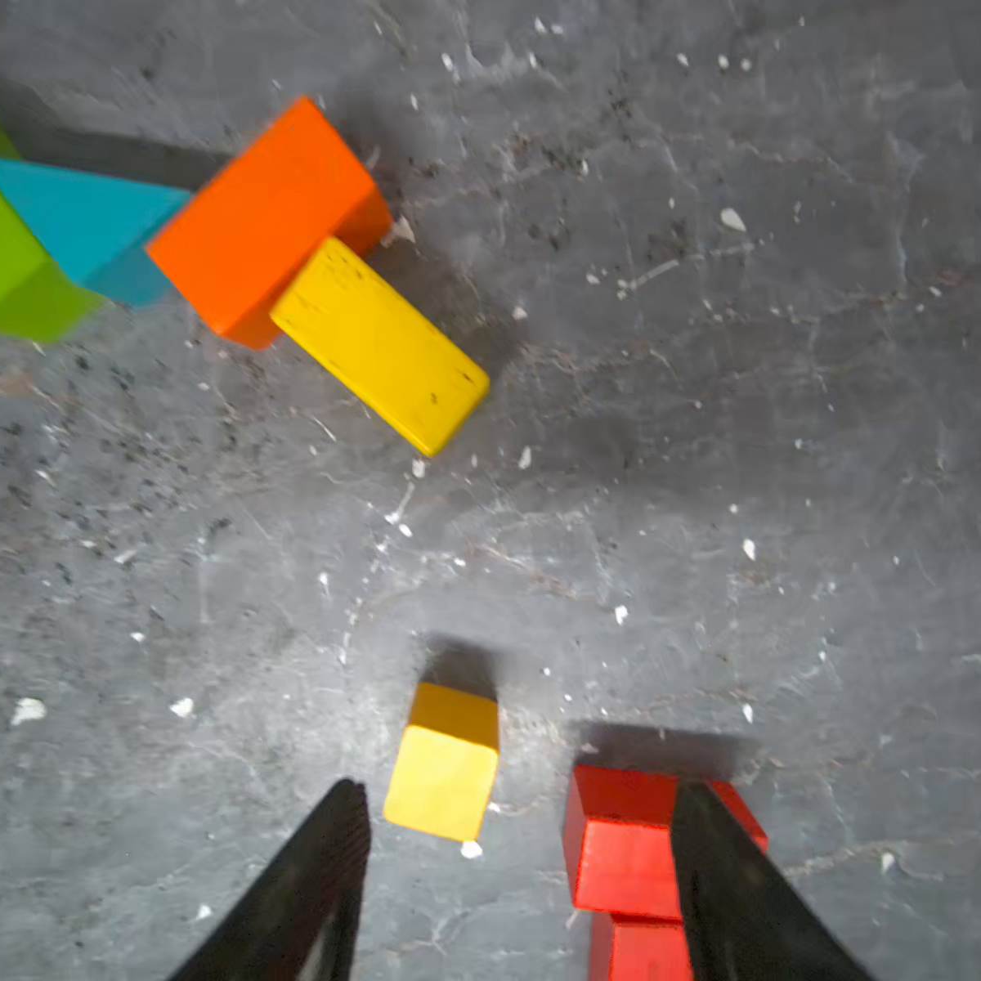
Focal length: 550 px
**I need to center on the yellow block at pixel column 340, row 311. Shift left or right?**
Looks like left.

**Camera-to-yellow block at pixel column 340, row 311 range, in millimeters?**
About 154 mm from the camera.

**Whether the red block at pixel column 618, row 802 is to the gripper's right. Reply YES or NO.**
YES

**How far must I push the gripper forward so the fingertips line up with the red block at pixel column 618, row 802, in millimeters?**
About 58 mm, forward only.

